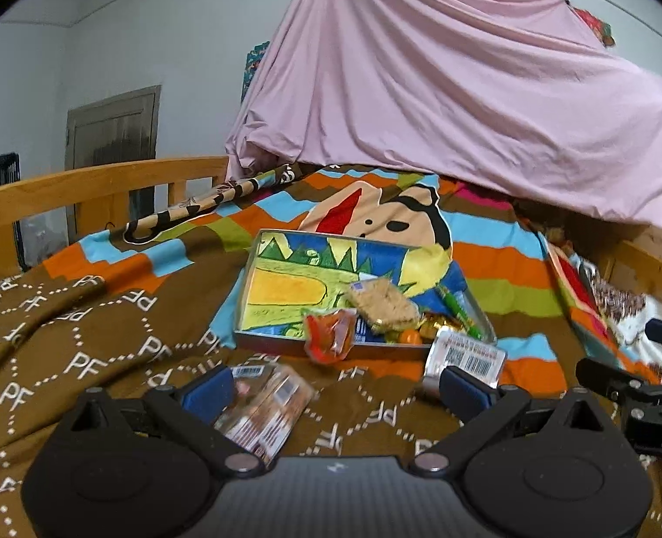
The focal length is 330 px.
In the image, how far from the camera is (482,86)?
672 mm

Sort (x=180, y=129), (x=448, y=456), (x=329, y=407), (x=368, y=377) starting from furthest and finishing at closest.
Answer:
1. (x=180, y=129)
2. (x=368, y=377)
3. (x=329, y=407)
4. (x=448, y=456)

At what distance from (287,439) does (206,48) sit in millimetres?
1496

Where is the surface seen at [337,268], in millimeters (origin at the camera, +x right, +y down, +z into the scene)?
(11, -1, 544)

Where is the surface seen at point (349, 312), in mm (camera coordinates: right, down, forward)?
(23, 53, 392)

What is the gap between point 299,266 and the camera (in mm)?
529

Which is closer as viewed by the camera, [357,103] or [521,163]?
[521,163]

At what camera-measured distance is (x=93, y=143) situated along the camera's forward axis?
1.386 metres

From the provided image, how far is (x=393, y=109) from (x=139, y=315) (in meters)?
0.820

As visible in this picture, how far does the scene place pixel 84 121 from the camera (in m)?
1.360

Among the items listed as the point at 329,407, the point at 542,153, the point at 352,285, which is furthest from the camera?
the point at 542,153

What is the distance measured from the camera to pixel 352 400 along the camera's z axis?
29.8cm

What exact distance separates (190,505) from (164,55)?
1724 millimetres

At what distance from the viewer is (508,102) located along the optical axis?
64.1 centimetres

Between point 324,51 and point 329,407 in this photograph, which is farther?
point 324,51

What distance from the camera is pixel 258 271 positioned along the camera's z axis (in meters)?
0.499

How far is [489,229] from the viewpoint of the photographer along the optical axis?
0.625 m

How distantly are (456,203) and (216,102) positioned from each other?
41.41 inches

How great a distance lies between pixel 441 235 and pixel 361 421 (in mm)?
450

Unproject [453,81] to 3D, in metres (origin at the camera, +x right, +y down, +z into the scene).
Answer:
(0.317, -0.500, 0.704)

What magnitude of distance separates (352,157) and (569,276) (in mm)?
623

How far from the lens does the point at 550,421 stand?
0.210 ft

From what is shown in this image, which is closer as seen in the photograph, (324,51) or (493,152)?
(493,152)
